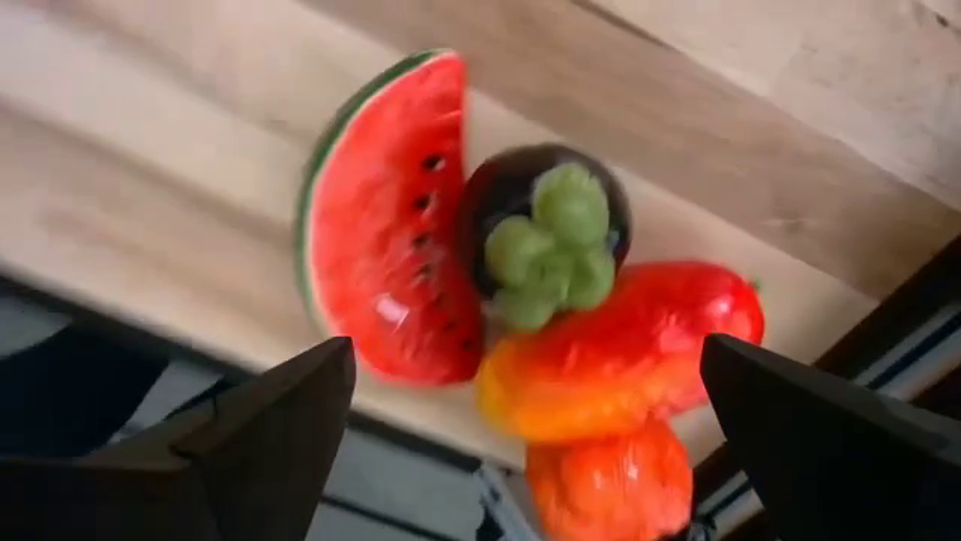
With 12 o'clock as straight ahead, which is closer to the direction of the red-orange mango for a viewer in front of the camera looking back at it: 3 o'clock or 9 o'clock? 9 o'clock
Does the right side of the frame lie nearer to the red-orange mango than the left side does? yes
